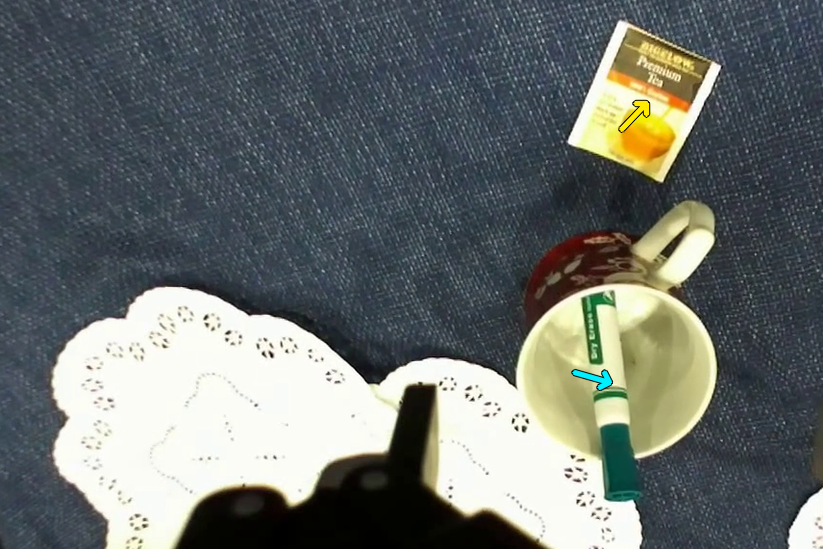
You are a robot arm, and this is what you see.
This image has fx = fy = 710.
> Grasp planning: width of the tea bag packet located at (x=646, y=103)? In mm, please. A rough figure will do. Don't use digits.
fifty-seven millimetres
